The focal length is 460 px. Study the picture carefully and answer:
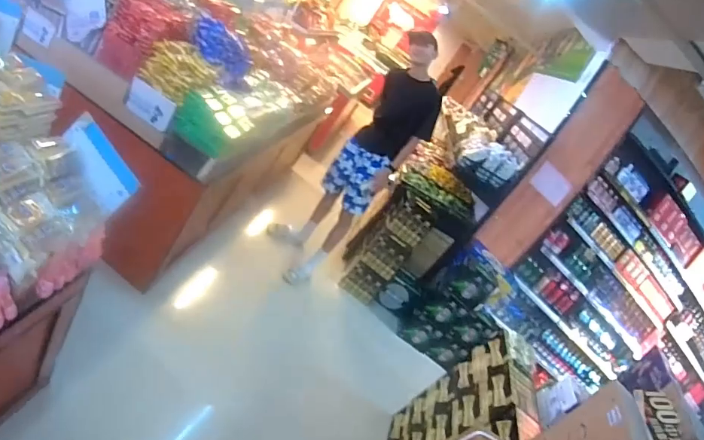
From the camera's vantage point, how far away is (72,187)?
960mm

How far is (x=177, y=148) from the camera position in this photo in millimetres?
1814

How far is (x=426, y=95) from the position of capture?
2.64 m

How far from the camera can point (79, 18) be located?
1.63 m

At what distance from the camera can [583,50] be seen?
3378 millimetres

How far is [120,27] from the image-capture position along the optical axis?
1592 mm

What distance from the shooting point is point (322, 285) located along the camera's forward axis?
3.03m
